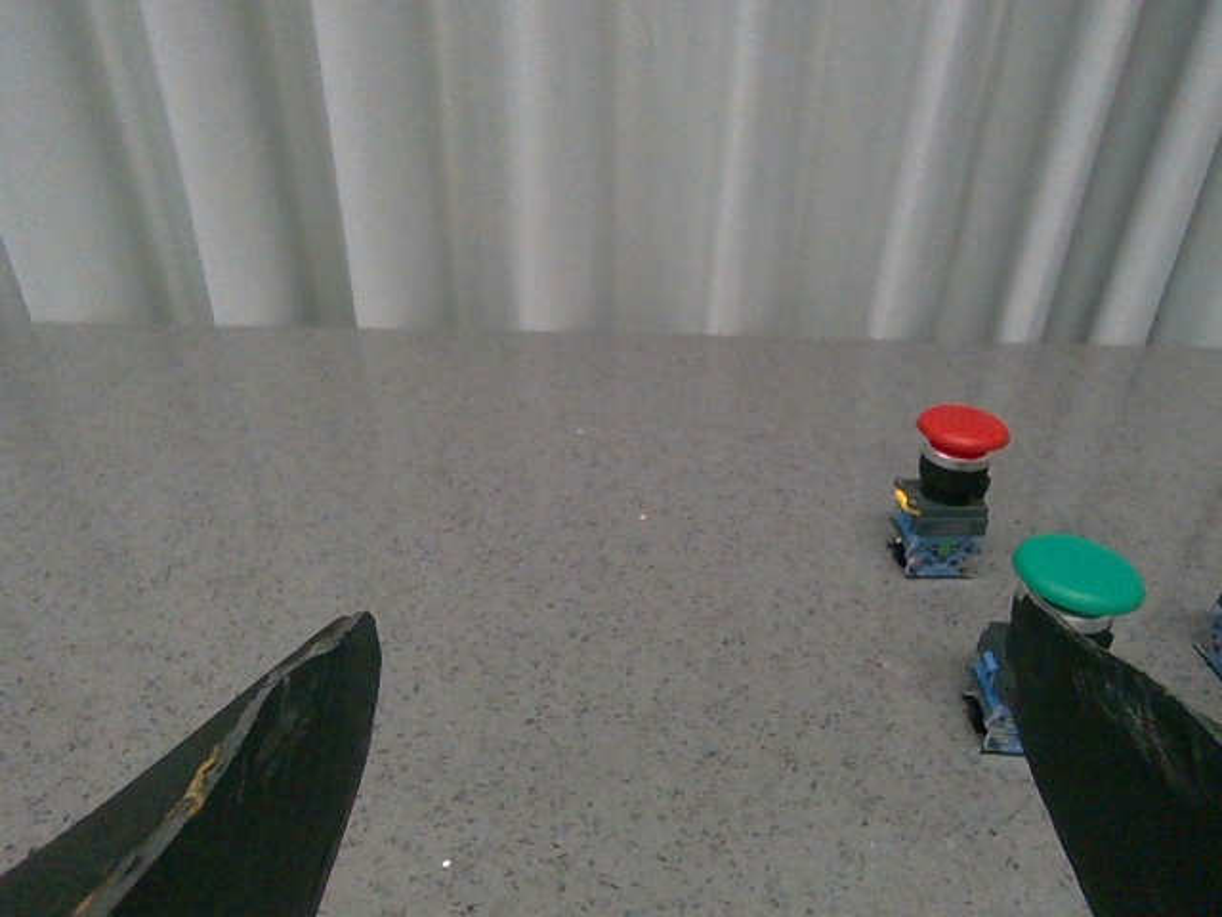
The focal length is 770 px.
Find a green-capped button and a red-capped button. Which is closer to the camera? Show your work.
Green-capped button: at (1079, 574), depth ~ 24.5 cm
Red-capped button: at (961, 430), depth ~ 33.0 cm
Compare the depths: 24.5 < 33.0
Closer: green-capped button
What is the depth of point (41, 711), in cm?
29.0
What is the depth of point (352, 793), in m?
0.092
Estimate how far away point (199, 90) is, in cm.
58.5
